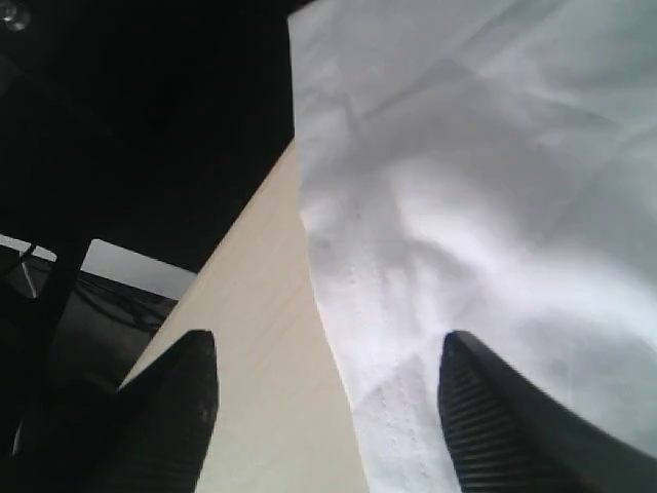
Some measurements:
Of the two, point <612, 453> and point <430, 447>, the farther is point <430, 447>.
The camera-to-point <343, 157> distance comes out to 170 mm.
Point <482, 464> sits 94 mm from the camera.
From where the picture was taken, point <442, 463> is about 165 mm away.
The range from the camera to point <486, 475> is 92 mm.
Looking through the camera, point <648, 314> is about 154 mm away.
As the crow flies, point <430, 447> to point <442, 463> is 6 mm.
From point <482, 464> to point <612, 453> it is 28 mm.
